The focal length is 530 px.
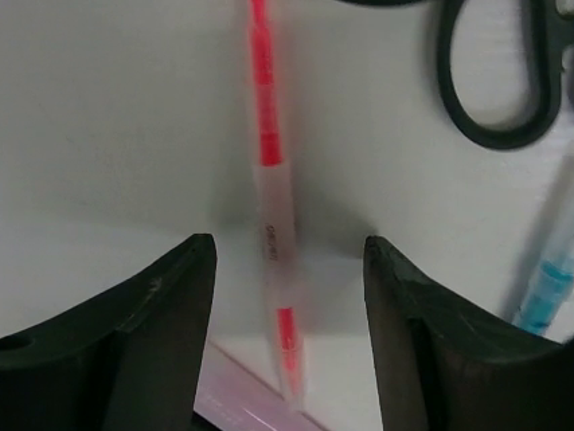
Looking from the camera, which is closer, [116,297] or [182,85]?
[116,297]

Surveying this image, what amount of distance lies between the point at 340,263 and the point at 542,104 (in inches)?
2.76

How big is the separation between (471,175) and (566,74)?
0.033 m

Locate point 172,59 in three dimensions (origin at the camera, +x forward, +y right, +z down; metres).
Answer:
(0.127, -0.028, -0.038)

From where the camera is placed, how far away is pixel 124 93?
0.134 metres

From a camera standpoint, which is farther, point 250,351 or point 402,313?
point 250,351

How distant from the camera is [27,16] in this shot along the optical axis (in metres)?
0.127

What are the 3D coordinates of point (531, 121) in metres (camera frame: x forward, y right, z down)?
(0.119, 0.057, -0.022)

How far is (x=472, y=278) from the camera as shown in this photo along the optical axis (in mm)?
151

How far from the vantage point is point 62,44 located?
0.129 metres

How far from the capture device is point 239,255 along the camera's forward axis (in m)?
0.159

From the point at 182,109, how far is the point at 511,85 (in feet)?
0.263

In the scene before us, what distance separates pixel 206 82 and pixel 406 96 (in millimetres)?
49

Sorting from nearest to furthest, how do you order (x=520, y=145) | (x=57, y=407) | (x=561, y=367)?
(x=561, y=367), (x=57, y=407), (x=520, y=145)

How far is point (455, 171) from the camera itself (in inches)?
5.20

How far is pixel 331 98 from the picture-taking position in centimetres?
12.6

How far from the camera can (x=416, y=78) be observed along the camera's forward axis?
4.71 inches

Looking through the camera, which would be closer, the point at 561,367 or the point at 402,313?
the point at 561,367

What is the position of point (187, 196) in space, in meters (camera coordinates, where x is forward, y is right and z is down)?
(0.150, -0.028, -0.005)

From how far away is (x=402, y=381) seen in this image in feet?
0.288

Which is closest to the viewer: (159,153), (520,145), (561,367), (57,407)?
(561,367)

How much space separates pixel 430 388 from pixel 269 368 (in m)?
0.127

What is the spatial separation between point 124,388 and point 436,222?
9.3cm
